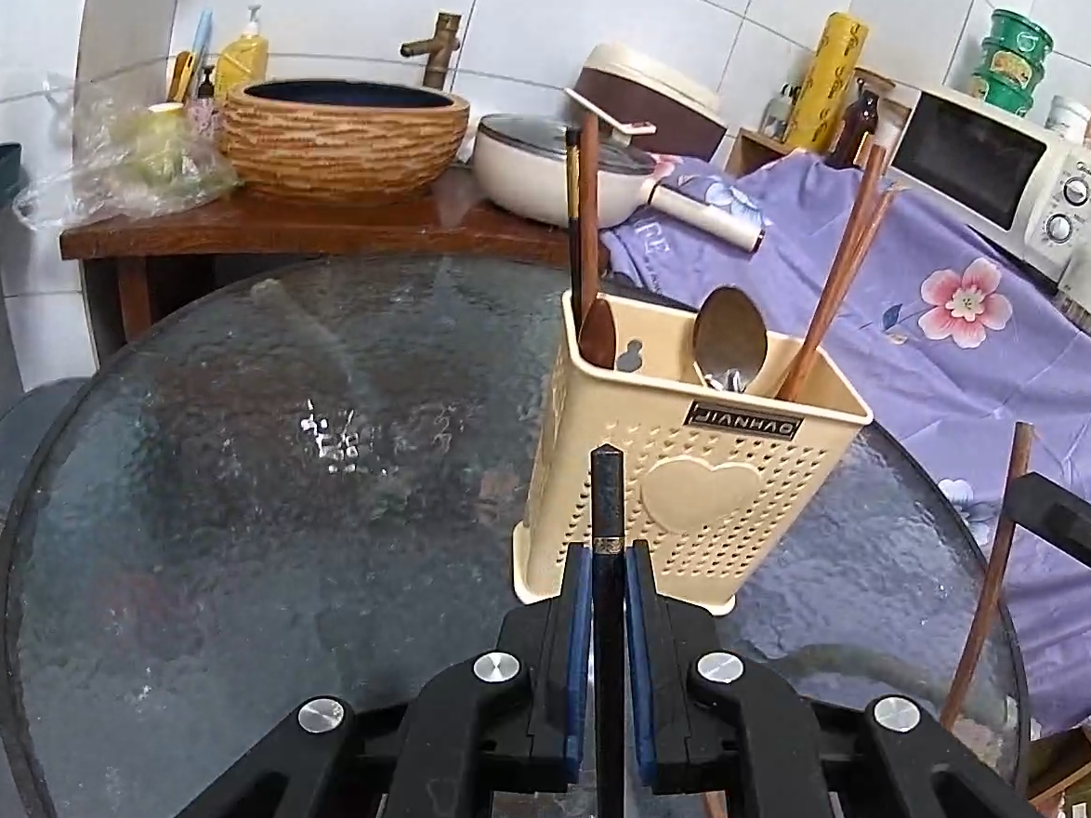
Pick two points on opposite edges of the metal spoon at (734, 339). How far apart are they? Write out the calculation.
Real size ≈ 3.6 cm
Opposite edges: (692, 339), (767, 339)
Size in the image = 767 − 692 = 75 px
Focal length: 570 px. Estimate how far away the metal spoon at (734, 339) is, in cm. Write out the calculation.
Depth = focal length × real size / size in the image = 570 × 3.6 / 75 = 27.4 cm
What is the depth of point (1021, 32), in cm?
70.3
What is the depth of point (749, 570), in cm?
30.3
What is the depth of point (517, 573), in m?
0.305
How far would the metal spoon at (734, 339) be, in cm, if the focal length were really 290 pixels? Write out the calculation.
Depth = focal length × real size / size in the image = 290 × 3.6 / 75 = 13.9 cm
